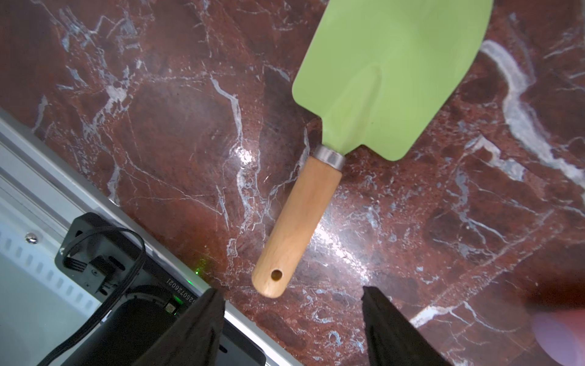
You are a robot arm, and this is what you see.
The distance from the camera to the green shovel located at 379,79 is 11 centimetres.
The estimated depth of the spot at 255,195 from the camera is 14 centimetres.
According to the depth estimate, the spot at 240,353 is 18 centimetres from the camera.
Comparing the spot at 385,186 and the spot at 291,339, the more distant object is the spot at 291,339.
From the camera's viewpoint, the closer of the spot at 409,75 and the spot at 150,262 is the spot at 409,75.
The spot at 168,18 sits 12 centimetres from the camera.
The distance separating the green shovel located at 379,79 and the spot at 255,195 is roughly 10 centimetres.
